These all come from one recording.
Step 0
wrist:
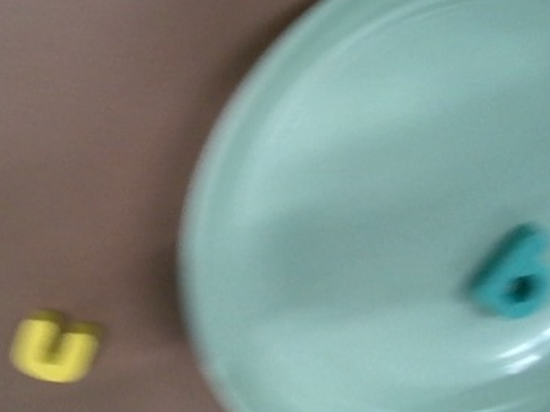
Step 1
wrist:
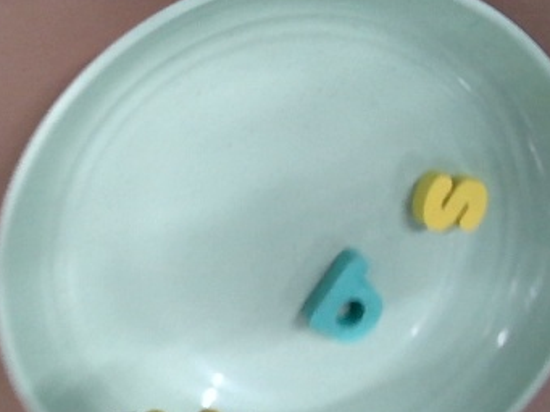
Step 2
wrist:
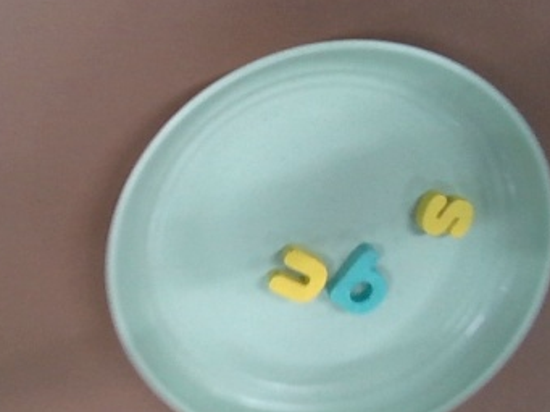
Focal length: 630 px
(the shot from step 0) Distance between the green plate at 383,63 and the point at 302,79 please 1.0 in.
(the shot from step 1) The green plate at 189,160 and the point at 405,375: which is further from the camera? The point at 405,375.
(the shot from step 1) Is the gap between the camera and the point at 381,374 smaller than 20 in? Yes.
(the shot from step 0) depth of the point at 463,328 9.3 in.
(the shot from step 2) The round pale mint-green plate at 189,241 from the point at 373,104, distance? 4.0 in.
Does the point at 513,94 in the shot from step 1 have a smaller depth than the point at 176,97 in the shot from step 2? Yes.
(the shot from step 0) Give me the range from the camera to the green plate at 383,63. 7.7 in.
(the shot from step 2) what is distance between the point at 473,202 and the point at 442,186 0.7 in.
